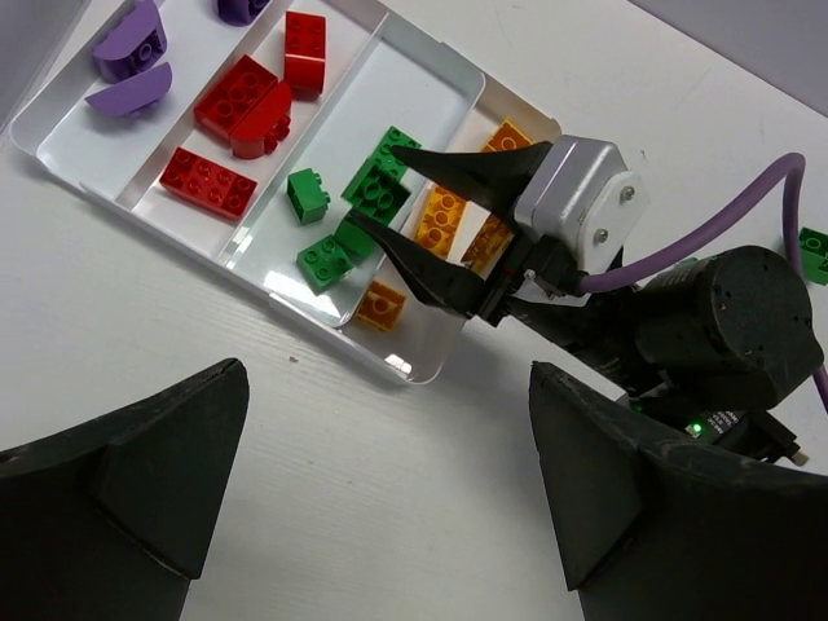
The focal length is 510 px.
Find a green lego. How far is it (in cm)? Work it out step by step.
Location: (324, 261)
Edge pixels: (304, 276), (343, 250)
Size in the image = sqrt((343 - 304)^2 + (276 - 250)^2) = 47 px
Actual size: about 3.6 cm
Depth = focal length * actual size / size in the image = 510 * 3.6 / 47 = 39.1 cm
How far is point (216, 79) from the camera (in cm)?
38.9
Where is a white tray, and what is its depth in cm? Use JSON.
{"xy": [390, 76], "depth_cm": 45.3}
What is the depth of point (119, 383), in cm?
36.2
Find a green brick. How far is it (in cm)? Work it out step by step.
Location: (811, 239)
Edge pixels: (813, 230), (813, 281)
Size in the image = 281 - 230 = 51 px
Actual size: about 5.3 cm
Depth = focal length * actual size / size in the image = 510 * 5.3 / 51 = 53.0 cm
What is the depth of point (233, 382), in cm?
13.9
